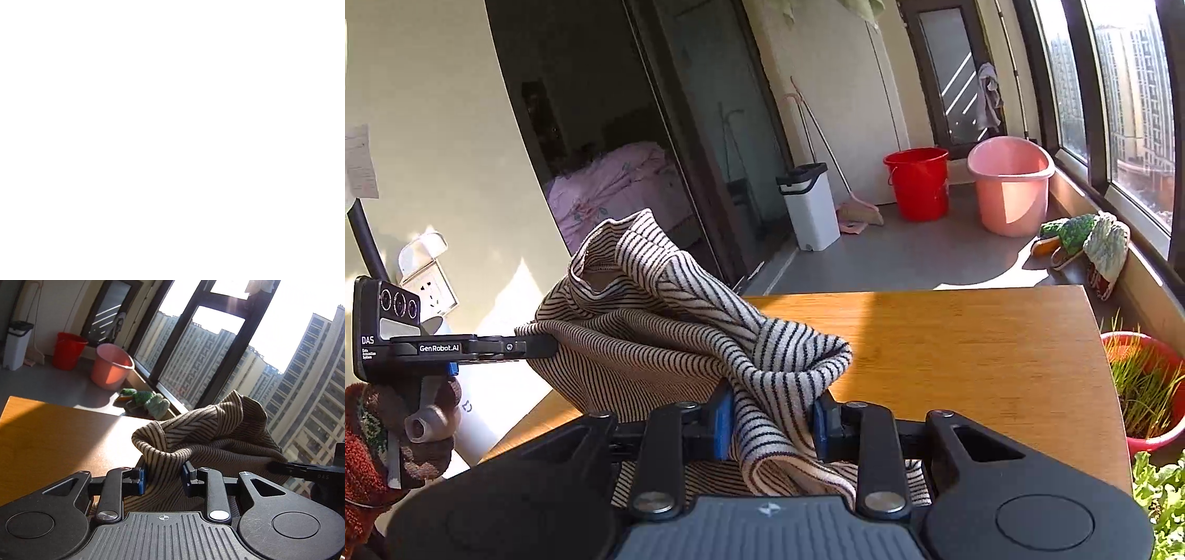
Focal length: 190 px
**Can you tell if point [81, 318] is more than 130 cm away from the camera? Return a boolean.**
True

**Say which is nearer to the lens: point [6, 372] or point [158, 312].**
That would be point [6, 372].

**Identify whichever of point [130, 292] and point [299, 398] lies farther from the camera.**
Probably point [130, 292].

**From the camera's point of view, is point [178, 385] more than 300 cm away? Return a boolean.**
False

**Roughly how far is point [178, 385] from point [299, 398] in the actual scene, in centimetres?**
104 cm

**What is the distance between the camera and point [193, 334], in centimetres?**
Roughly 157 cm from the viewpoint.

